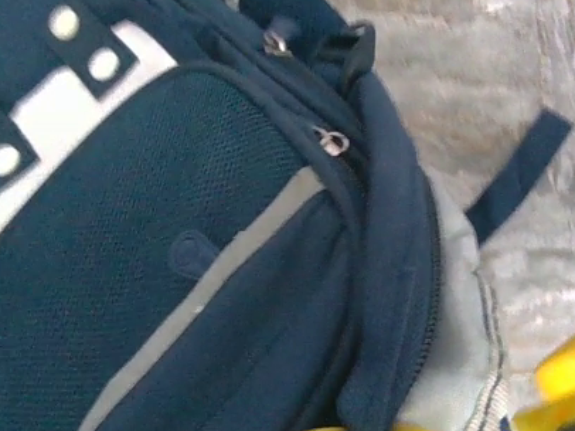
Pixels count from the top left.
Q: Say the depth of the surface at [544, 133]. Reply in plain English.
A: The scene depth at the surface at [544, 133] is 357 mm.
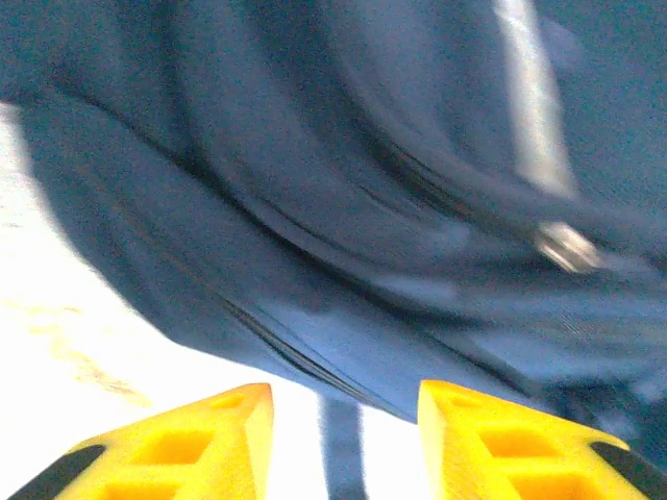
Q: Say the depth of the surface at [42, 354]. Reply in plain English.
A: The scene depth at the surface at [42, 354] is 159 mm.
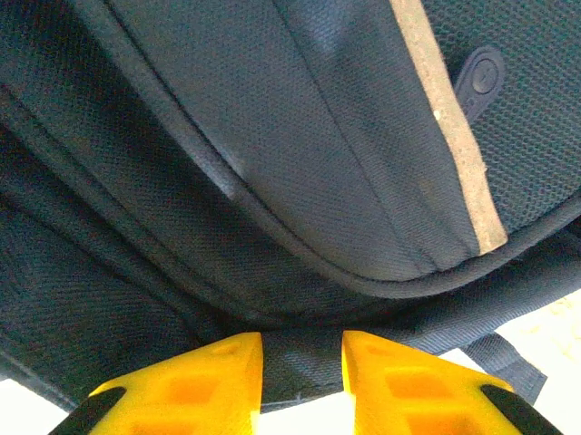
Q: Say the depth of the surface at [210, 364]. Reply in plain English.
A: The scene depth at the surface at [210, 364] is 72 mm.
